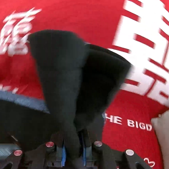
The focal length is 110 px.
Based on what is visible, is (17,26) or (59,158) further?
(17,26)

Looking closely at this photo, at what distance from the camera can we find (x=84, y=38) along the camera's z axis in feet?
0.83

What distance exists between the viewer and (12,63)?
29.6 centimetres

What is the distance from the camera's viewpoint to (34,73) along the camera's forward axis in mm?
320

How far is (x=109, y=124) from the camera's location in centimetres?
28.8

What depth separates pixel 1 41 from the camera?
0.26 m

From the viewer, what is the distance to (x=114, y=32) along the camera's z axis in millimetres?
240

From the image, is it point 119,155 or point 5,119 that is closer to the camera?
point 119,155

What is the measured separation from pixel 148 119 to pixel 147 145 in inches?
4.30

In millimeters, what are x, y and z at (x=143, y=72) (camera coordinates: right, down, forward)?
(177, -41, 285)

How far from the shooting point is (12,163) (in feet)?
0.14

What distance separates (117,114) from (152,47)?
0.766 feet

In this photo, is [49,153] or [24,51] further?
[24,51]

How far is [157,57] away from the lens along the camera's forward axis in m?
0.25

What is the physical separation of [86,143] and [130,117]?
301 millimetres

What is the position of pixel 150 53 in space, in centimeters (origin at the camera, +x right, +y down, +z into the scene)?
(18.7, -9.3, 25.2)

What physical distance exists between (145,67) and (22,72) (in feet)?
1.29

